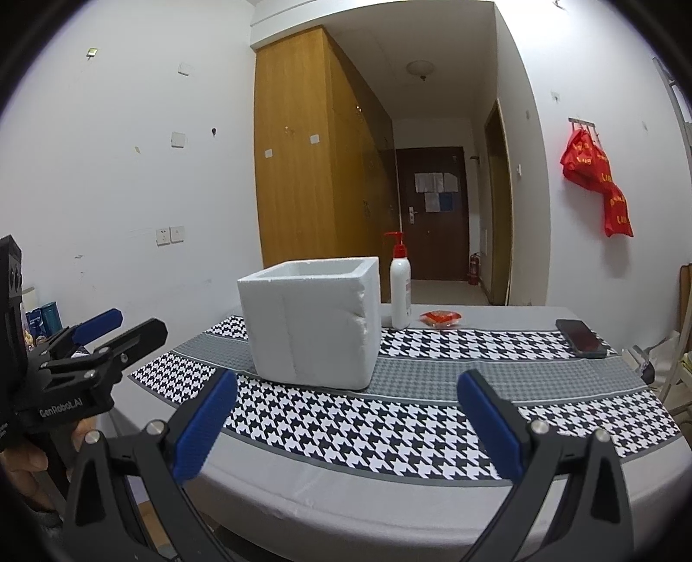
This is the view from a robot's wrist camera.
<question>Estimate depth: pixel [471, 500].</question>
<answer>Estimated at 15.7 cm.</answer>
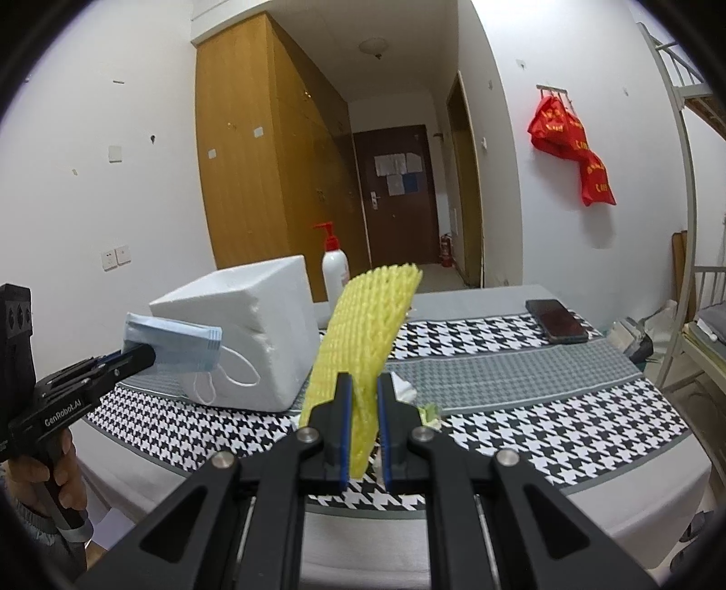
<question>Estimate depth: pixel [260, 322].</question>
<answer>Estimated at 27.2 cm.</answer>
